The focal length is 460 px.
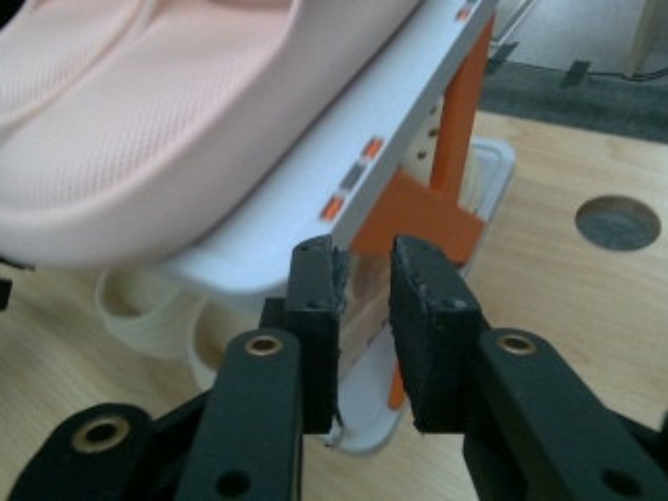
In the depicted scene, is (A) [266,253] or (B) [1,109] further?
(B) [1,109]

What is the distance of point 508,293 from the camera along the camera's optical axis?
29.4cm

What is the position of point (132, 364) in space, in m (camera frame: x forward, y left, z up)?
(0.327, 0.147, -0.083)

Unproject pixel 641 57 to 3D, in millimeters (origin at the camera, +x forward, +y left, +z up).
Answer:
(1345, -909, 571)

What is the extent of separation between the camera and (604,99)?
131.3cm

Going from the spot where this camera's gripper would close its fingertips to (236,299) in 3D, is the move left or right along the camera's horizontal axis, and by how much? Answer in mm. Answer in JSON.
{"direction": "left", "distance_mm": 34}

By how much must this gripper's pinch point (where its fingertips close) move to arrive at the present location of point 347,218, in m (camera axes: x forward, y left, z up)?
(0.024, 0.003, 0.016)

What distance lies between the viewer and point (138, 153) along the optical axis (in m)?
0.138

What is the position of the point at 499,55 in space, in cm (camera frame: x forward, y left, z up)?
(156.8, -57.2, 67.4)

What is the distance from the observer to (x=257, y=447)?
0.167 ft

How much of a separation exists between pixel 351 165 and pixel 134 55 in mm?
102

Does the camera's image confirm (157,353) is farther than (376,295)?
Yes

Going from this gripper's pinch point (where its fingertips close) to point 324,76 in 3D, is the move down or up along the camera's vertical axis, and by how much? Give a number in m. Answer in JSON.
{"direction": "up", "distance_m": 0.067}

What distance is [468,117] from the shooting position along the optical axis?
8.45 inches

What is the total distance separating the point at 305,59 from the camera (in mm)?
150

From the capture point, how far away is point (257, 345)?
0.072 metres

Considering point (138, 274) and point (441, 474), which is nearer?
point (441, 474)

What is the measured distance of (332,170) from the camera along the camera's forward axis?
146mm

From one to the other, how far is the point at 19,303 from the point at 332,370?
0.422 meters

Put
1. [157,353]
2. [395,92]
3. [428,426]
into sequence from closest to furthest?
[428,426], [395,92], [157,353]

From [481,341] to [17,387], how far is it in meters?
0.386

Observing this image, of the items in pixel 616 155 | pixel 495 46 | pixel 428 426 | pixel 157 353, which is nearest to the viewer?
pixel 428 426

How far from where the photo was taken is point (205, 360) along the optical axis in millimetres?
242

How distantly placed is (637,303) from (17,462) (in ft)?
1.348

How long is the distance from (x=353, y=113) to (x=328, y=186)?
0.036m

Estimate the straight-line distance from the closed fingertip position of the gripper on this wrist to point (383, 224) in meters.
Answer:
0.072

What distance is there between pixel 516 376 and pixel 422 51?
0.146 meters
